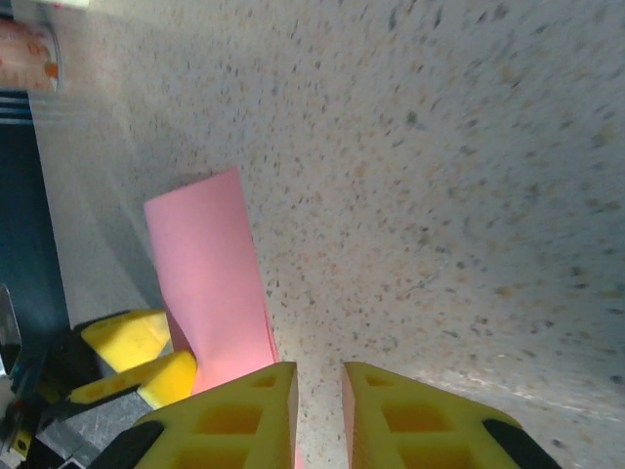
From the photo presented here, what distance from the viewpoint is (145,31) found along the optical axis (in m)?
0.256

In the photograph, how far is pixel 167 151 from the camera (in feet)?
0.843

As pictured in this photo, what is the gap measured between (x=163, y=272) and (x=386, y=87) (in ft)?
0.604

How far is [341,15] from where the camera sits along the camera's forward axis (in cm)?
13.4

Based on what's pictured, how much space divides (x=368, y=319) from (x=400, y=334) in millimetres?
15

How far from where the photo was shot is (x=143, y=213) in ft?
1.014

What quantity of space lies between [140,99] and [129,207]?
0.321ft

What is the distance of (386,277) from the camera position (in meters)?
0.136

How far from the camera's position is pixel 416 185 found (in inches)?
4.79

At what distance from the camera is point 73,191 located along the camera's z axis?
1.610 feet

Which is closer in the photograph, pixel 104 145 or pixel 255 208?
pixel 255 208

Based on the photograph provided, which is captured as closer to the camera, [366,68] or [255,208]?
[366,68]

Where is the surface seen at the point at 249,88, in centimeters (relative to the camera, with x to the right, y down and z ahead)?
(-3.0, -7.1, 18.0)

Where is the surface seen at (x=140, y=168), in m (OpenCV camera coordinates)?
(-0.137, -0.055, 0.300)

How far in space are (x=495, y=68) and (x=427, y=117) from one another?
22 millimetres

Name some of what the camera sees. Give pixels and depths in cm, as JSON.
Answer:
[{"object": "pink paper", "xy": [205, 274], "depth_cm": 22.2}]

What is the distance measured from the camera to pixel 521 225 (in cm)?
10.0

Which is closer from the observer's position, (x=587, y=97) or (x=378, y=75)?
(x=587, y=97)
